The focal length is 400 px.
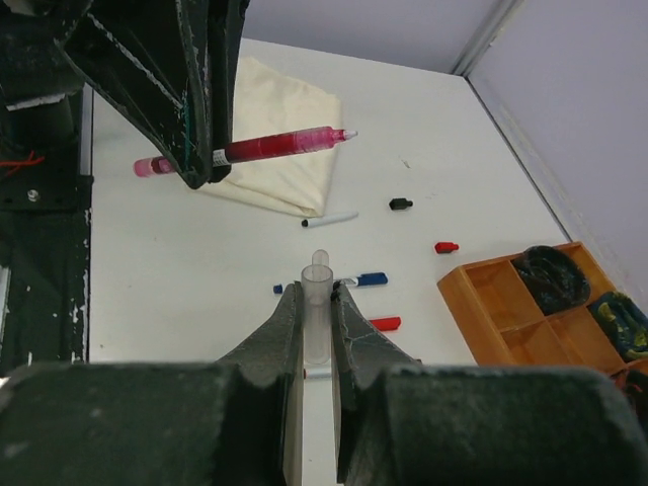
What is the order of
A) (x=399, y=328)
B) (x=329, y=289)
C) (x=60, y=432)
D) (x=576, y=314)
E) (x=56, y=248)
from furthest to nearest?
(x=576, y=314), (x=399, y=328), (x=56, y=248), (x=329, y=289), (x=60, y=432)

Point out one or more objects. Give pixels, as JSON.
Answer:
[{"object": "clear cap", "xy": [318, 278]}]

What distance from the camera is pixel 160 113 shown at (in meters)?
0.173

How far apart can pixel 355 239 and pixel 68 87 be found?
1.104 ft

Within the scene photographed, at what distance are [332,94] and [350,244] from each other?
29.5 cm

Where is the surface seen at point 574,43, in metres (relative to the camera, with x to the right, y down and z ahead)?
(0.436, -0.350, 0.680)

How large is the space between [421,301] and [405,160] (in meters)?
0.246

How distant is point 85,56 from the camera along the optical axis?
0.545 feet

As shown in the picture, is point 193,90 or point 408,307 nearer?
point 193,90

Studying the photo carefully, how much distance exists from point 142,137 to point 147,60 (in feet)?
1.133

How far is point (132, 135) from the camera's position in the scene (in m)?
0.470

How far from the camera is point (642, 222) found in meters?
0.604

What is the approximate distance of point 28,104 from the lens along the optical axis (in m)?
0.339

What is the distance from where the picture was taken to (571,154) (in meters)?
0.696

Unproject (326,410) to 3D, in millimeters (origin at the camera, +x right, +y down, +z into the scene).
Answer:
(3, 158, 375)

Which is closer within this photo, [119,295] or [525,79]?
[119,295]

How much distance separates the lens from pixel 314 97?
1.930 feet

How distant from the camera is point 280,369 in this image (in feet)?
0.241
